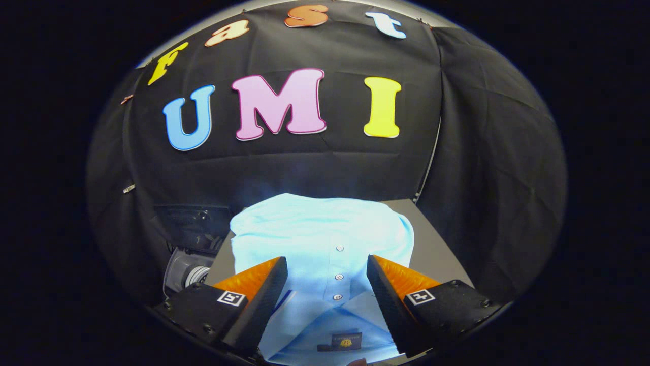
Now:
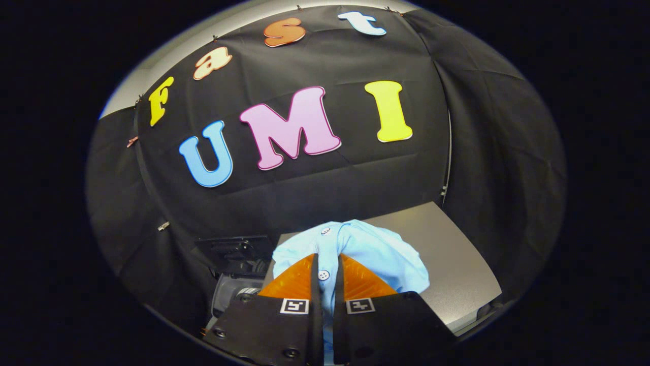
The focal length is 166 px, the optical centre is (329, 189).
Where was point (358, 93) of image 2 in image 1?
[356, 84]
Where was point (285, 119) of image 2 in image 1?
[276, 93]
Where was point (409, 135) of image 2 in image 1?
[395, 134]
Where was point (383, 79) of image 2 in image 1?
[385, 76]
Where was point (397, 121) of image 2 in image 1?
[387, 118]
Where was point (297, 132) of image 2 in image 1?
[285, 108]
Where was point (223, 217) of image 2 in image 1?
[188, 187]
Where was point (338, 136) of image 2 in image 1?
[325, 120]
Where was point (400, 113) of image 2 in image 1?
[392, 111]
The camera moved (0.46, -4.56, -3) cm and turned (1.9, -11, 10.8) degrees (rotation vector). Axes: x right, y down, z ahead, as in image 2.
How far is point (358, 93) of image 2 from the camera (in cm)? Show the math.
In image 1: (356, 84)
Lens distortion: too large to triangulate
Depth ≈ 54.9 cm
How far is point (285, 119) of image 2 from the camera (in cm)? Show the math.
In image 1: (276, 93)
Lens distortion: too large to triangulate
Depth ≈ 59.6 cm
